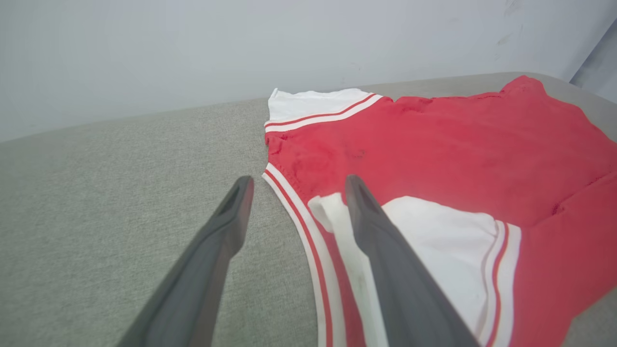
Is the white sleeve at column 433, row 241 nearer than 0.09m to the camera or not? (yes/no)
no

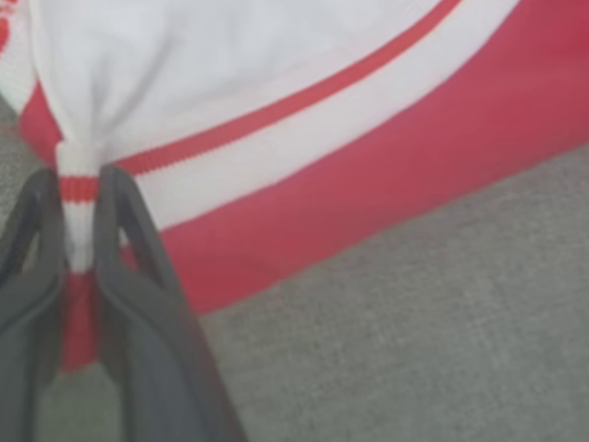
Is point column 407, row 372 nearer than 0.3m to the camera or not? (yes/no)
yes

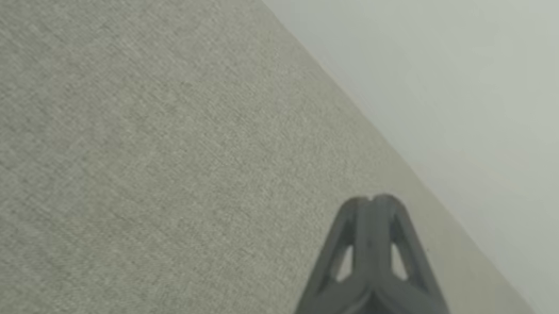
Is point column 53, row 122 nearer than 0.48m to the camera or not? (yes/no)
yes

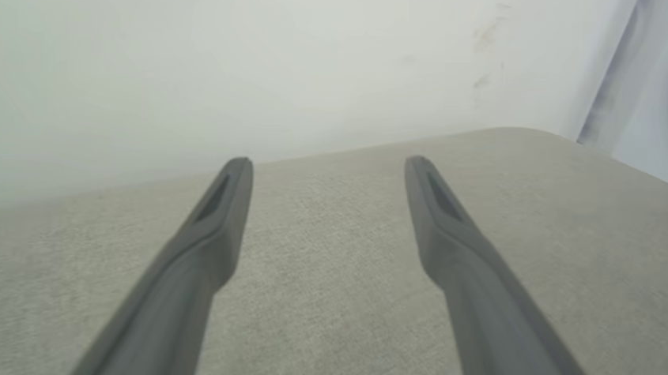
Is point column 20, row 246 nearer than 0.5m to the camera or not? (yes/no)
yes

